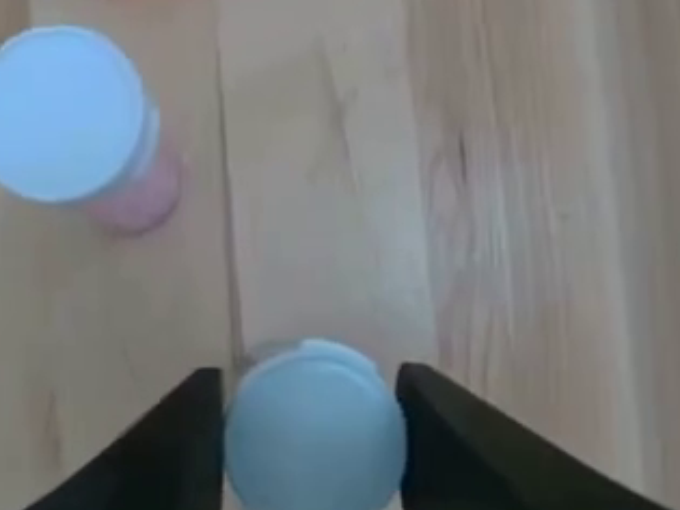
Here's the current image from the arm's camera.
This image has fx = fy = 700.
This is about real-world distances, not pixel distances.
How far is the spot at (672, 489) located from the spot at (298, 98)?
12.1 centimeters

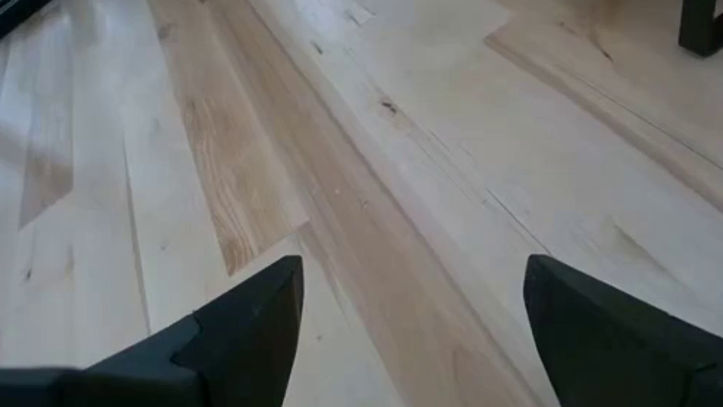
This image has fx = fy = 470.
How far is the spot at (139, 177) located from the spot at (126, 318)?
9.5 centimeters

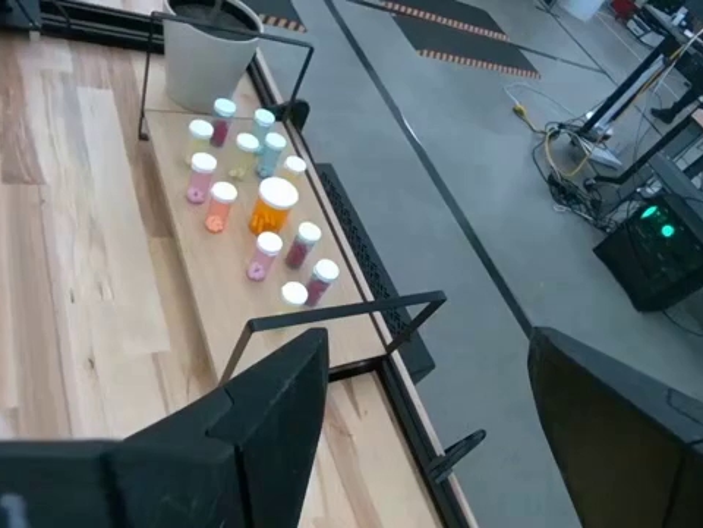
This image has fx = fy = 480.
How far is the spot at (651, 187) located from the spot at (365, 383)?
310.8 centimeters

